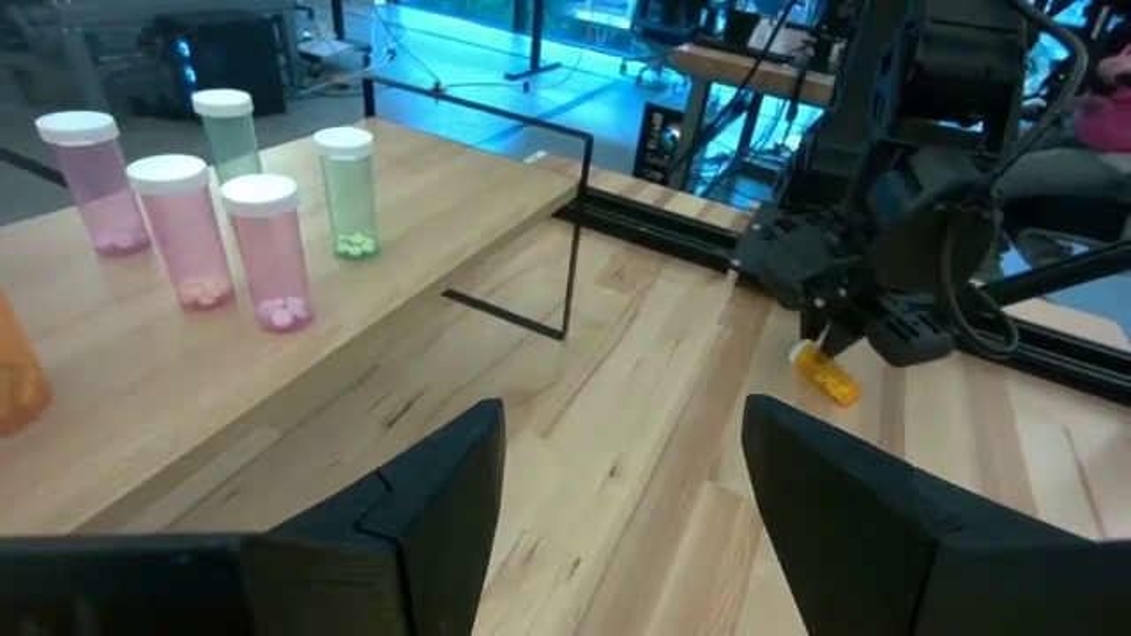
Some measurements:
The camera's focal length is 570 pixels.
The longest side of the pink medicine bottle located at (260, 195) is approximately 0.06m.
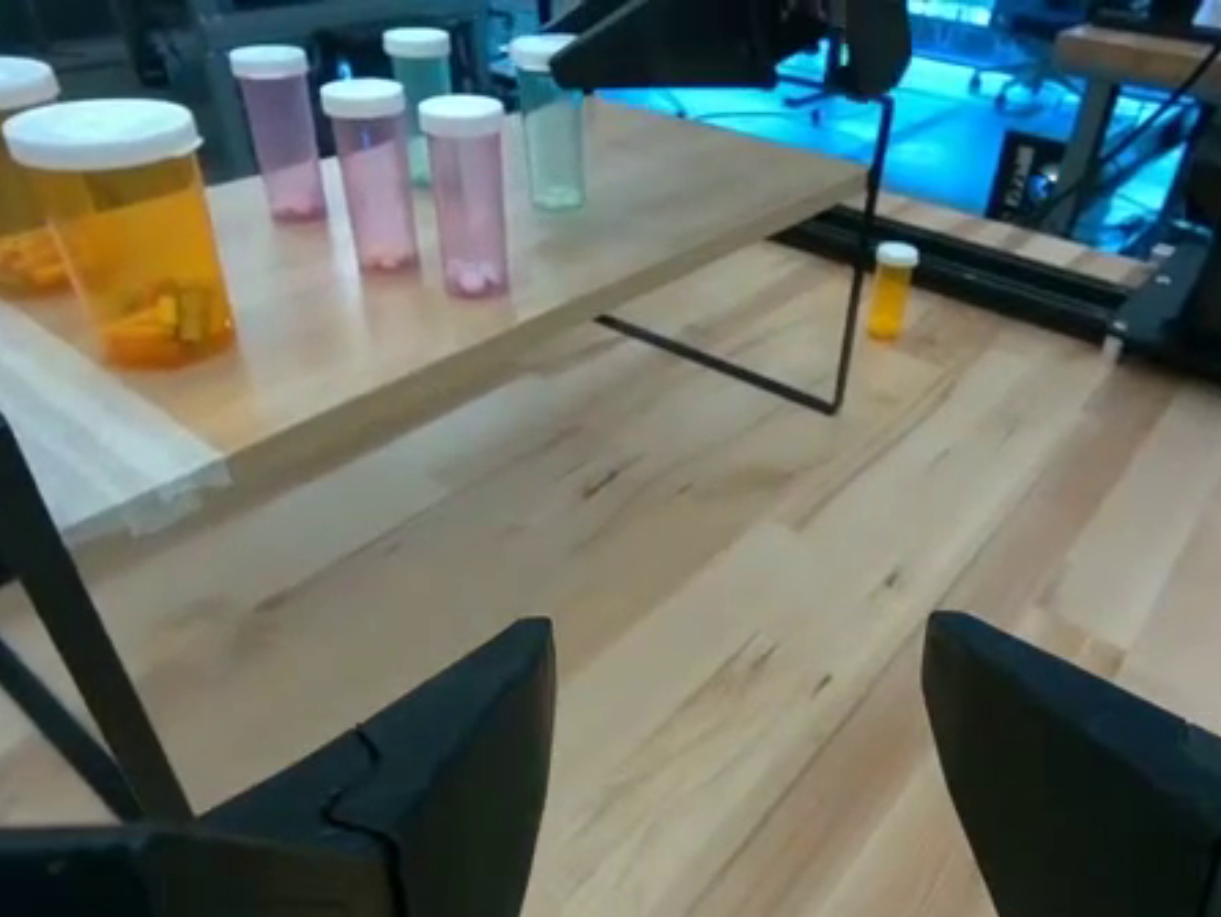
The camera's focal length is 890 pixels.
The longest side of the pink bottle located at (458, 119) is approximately 0.06m.
